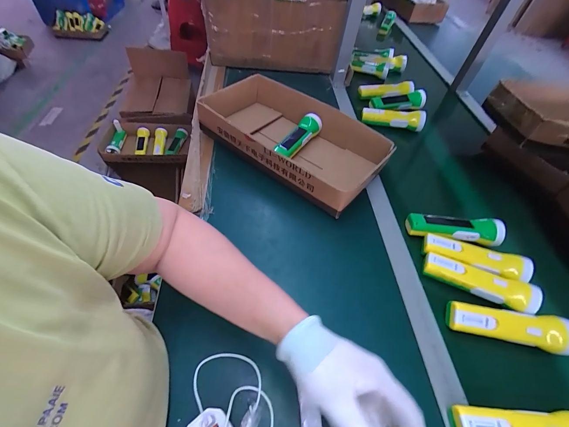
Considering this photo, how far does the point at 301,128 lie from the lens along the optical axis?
65.8 cm

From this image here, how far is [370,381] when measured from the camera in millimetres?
236

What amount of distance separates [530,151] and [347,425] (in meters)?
0.712

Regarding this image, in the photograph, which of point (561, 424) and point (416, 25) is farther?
point (416, 25)

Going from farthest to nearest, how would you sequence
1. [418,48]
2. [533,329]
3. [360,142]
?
1. [418,48]
2. [360,142]
3. [533,329]

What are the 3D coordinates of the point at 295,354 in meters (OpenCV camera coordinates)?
(0.010, 0.129, 0.249)

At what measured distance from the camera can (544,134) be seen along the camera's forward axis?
589 millimetres

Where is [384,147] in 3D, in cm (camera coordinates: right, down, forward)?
(23.0, -15.1, 62.2)

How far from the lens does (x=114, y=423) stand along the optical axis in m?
0.226

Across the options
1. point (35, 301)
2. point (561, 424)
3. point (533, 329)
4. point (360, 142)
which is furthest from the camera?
point (360, 142)

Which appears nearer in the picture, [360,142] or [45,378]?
[45,378]

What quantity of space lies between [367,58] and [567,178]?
2.453ft

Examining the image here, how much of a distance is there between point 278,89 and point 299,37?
303 mm

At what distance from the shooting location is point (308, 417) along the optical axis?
13.27 inches

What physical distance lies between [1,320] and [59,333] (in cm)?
3.7

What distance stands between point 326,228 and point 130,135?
3.815 feet

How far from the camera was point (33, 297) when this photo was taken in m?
0.173

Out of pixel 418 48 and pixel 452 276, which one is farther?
pixel 418 48

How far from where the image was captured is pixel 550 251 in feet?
1.929

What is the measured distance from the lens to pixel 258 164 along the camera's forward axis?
0.594 meters

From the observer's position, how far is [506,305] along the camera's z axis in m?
0.440

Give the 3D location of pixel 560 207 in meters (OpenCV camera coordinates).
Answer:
(0.594, -0.013, 0.586)

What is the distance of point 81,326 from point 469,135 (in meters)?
1.341
